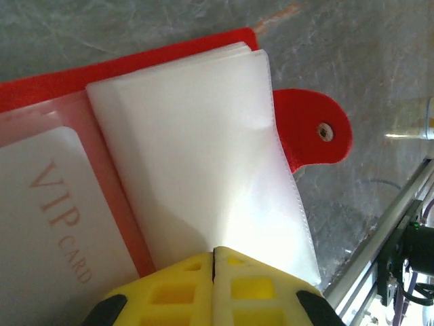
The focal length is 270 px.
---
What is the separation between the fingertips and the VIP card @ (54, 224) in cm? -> Approximately 5.3 cm.
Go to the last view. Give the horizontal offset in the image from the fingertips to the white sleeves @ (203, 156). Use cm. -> Should be 0.5 cm to the left.
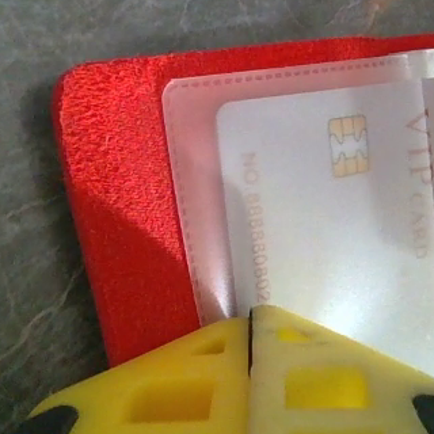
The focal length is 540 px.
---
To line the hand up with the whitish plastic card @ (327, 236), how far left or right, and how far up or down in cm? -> Approximately 1.3 cm to the right and 1.1 cm up.
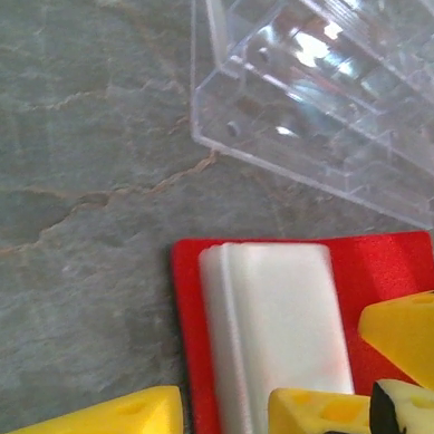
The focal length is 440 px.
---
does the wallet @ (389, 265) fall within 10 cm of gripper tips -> No
